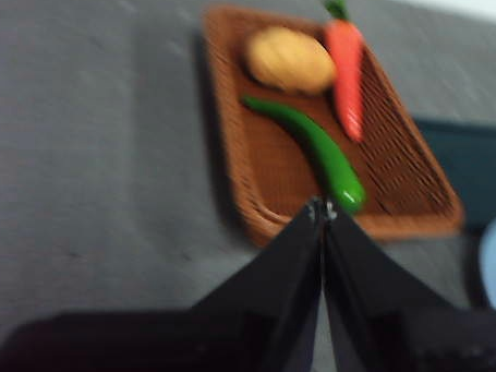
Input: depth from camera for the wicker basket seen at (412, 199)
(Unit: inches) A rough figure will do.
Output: about 17 in
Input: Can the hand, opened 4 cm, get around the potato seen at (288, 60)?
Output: no
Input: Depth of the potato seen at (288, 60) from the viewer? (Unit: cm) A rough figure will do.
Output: about 50 cm
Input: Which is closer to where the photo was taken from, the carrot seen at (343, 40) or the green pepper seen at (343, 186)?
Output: the green pepper
